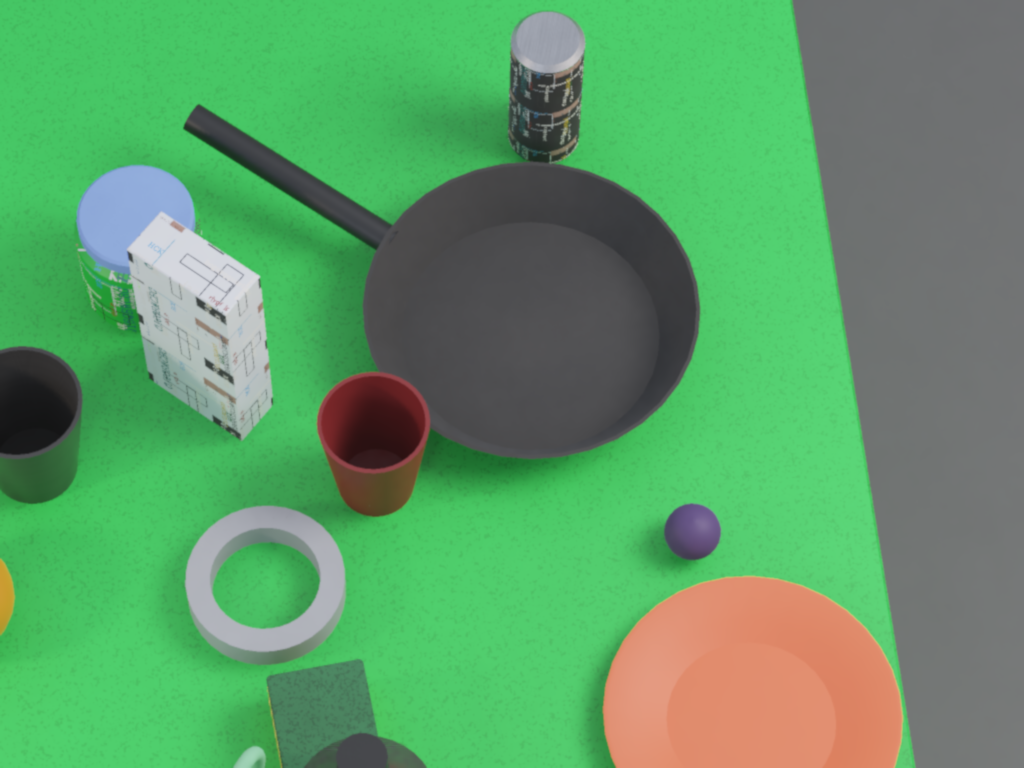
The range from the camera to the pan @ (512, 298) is 2.44 meters.
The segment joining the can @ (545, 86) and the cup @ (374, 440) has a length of 0.28 meters.
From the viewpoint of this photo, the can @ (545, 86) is 2.40 meters away.
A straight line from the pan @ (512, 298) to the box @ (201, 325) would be 0.27 meters long.
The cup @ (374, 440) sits 2.38 meters from the camera.
